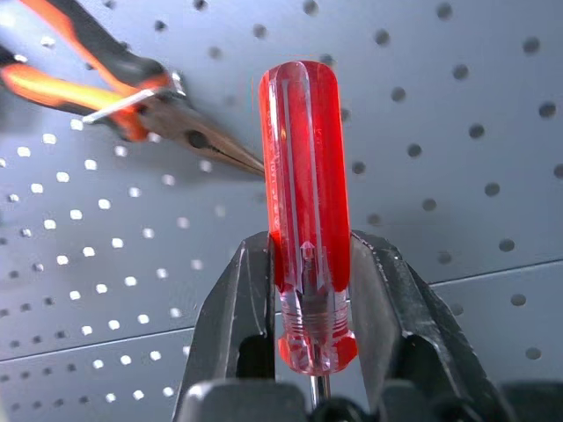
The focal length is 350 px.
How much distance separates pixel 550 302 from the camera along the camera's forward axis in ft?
0.548

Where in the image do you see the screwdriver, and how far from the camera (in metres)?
[303,211], 0.097 metres

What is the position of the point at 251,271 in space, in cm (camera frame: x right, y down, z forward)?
(-0.7, 1.3, 7.9)

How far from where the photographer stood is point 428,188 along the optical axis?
0.165m

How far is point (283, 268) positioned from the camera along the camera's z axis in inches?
3.92

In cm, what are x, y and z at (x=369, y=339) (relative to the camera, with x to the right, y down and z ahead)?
(2.1, 2.9, 8.1)

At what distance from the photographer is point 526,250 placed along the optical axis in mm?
163

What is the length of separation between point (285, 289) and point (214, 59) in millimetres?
126

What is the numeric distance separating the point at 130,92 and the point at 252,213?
80 mm

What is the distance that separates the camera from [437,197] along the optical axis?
0.165m

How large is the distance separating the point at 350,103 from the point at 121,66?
0.103m

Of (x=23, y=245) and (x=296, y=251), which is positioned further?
(x=23, y=245)

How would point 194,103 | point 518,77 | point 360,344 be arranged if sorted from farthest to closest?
point 194,103, point 518,77, point 360,344

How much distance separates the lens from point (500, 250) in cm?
16.6

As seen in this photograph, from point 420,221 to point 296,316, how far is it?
96mm

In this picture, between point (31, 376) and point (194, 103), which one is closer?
point (194, 103)

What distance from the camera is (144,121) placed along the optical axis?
0.160 m

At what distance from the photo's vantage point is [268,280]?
0.248 feet
